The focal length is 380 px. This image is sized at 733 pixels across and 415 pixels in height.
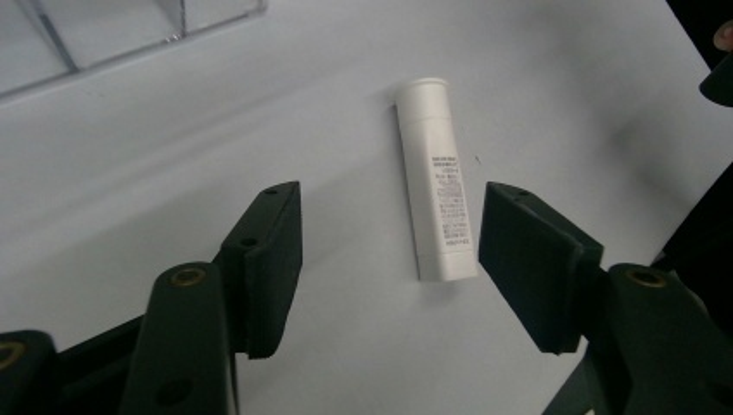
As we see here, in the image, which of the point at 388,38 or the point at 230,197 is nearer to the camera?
the point at 230,197

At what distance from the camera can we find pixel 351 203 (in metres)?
0.169

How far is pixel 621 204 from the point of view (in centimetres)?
25.0

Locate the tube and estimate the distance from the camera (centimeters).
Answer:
(436, 197), 17.0 centimeters

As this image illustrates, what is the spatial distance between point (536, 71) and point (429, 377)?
0.199 m

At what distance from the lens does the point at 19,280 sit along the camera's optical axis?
117 millimetres

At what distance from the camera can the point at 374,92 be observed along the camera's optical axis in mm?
187

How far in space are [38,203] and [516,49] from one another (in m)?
0.256

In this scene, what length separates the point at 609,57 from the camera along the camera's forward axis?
0.284 metres

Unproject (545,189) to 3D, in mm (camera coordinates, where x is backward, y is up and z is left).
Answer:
(-223, 11, -106)

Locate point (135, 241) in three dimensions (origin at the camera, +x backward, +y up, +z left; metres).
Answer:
(-0.132, -0.012, 0.082)

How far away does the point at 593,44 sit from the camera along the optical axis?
0.279m

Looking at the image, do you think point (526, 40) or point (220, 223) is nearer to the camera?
point (220, 223)

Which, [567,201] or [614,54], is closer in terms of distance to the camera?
[567,201]

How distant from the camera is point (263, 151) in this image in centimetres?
15.7

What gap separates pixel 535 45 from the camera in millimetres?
248

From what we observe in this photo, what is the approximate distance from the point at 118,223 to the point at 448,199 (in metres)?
0.131

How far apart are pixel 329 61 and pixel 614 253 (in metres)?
0.209
